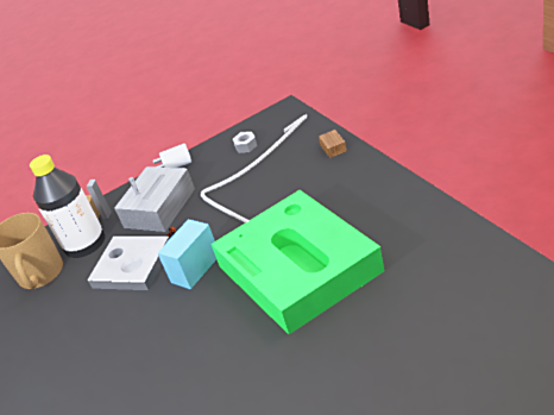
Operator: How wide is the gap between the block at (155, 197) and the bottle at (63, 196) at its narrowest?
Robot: 3 cm
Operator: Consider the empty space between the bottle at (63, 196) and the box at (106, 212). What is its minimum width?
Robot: 2 cm
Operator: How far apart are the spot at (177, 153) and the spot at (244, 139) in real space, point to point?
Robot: 11 cm
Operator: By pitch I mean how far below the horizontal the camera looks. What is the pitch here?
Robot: 37°
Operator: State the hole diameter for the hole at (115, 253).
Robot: 2 cm
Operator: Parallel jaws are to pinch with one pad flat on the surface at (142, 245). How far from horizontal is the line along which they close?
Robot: 90°
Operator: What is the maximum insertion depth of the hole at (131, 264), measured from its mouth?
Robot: 1 cm
